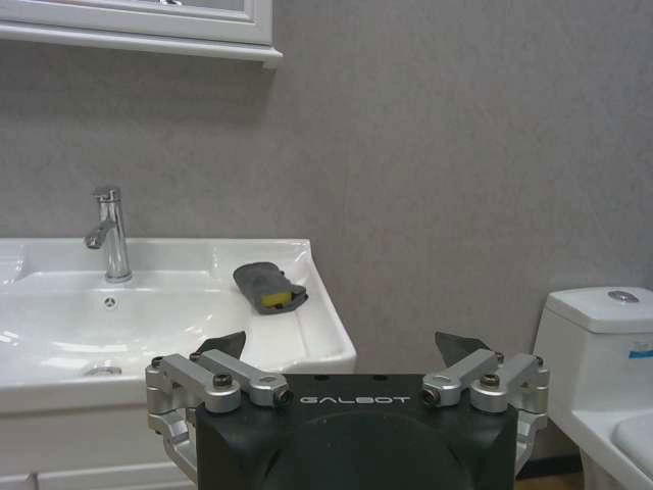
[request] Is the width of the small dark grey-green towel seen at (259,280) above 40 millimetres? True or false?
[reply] true
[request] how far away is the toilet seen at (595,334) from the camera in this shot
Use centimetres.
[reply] 96 centimetres
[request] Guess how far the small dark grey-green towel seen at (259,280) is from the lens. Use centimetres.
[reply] 74 centimetres
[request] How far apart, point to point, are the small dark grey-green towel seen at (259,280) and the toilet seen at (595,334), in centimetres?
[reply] 83 centimetres
